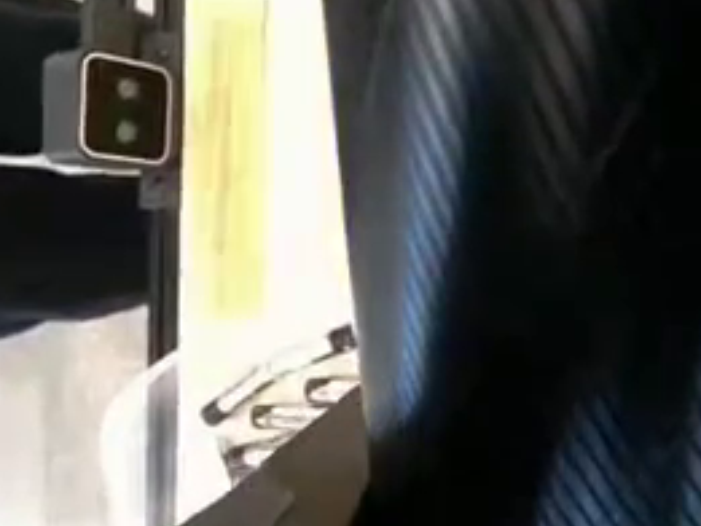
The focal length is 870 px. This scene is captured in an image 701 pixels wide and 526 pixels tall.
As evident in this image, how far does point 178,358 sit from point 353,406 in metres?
0.33

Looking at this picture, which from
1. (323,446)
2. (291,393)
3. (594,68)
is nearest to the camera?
(594,68)

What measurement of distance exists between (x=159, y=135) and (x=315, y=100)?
8.2 cm

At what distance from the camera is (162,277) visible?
16.79 inches

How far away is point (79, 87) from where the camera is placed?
38.0cm

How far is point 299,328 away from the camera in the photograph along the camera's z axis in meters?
0.36

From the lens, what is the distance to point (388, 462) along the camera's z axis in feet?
0.22

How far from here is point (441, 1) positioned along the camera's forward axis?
4.6 cm

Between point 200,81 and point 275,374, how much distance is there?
13.6 cm

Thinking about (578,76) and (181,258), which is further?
(181,258)

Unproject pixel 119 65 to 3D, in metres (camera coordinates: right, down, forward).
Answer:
(-0.097, -0.085, 0.390)

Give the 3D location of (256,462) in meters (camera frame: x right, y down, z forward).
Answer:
(-0.037, 0.083, 0.372)

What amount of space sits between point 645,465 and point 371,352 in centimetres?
2.1

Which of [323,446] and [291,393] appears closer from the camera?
[323,446]

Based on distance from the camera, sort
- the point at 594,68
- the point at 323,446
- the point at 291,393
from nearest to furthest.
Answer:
the point at 594,68 < the point at 323,446 < the point at 291,393

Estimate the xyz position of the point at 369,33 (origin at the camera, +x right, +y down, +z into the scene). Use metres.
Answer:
(0.001, -0.013, 0.050)

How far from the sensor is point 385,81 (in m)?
0.05

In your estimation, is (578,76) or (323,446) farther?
(323,446)

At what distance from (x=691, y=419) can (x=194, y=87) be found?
0.37 meters

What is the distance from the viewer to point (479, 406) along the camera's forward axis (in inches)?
2.27

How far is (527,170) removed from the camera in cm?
4.8

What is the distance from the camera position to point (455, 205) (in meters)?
0.05
